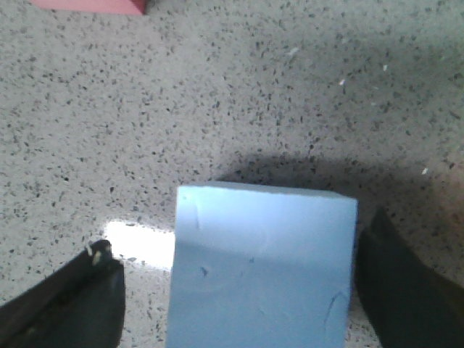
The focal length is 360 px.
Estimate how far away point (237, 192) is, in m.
0.121
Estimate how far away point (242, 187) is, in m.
0.137
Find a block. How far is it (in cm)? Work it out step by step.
Pixel: (262, 268)
Edge pixels: (174, 263), (349, 276)
Span in pixels = √((349 - 174)² + (276 - 263)²) = 175 px
Actual span ≈ 5.8 cm
Depth = focal length · actual span / span in pixels = 360 · 5.8 / 175 = 11.9 cm
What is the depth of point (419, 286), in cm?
8.1
